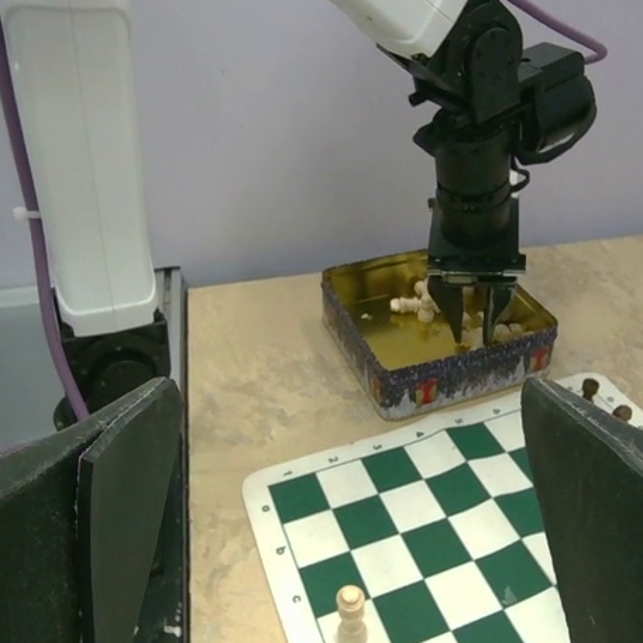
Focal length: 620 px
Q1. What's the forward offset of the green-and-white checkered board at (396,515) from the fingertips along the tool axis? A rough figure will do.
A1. 3 inches

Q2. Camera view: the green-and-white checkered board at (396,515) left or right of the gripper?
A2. right

